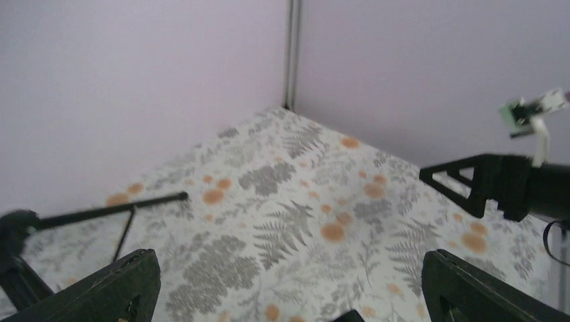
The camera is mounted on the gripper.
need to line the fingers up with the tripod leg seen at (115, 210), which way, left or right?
I'm going with left.

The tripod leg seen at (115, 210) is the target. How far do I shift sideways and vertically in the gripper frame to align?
Shift 22.3 cm to the left and 14.2 cm down.

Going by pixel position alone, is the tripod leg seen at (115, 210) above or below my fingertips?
The tripod leg seen at (115, 210) appears above the fingertips in the photo.

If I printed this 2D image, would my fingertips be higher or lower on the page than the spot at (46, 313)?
In the 2D image, the fingertips appear higher than the spot at (46, 313).

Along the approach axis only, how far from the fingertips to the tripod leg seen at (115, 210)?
Estimated 23.2 cm.

